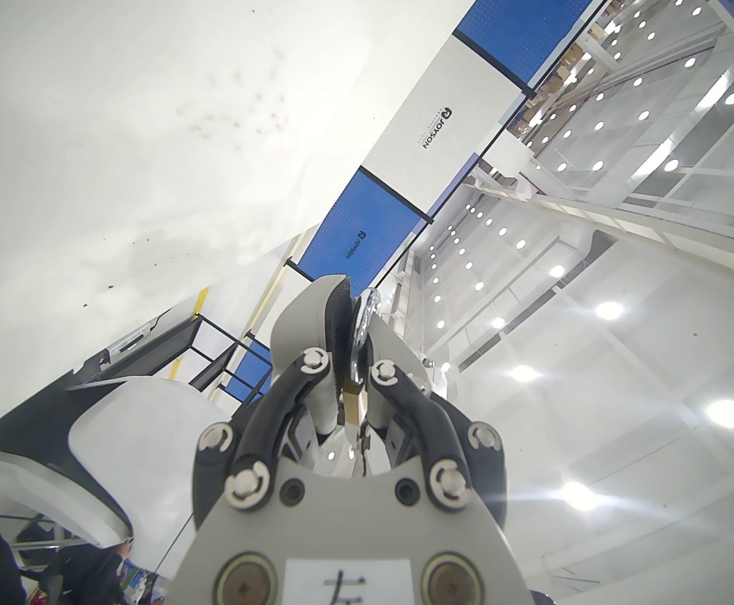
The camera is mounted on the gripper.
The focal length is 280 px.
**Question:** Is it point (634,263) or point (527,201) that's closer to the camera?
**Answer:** That would be point (634,263).

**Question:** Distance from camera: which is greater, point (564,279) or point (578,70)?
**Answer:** Looks like point (578,70).

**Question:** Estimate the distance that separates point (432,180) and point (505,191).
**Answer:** Roughly 9.24 m in a straight line.

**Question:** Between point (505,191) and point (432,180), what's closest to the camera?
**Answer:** Point (432,180) is nearer.

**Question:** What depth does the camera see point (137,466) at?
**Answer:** The camera is 0.36 m from point (137,466).

